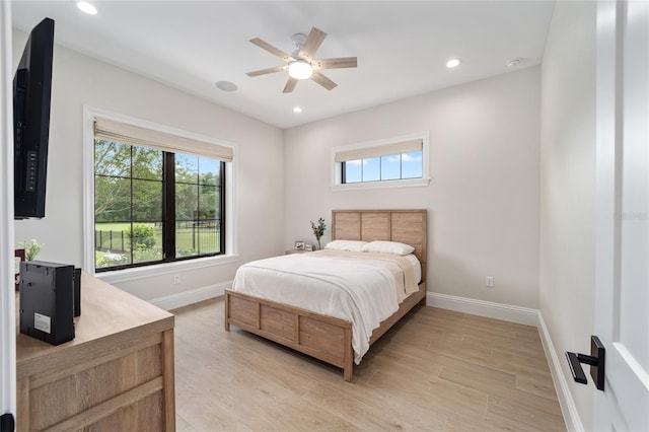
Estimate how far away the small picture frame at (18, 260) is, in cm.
166.3
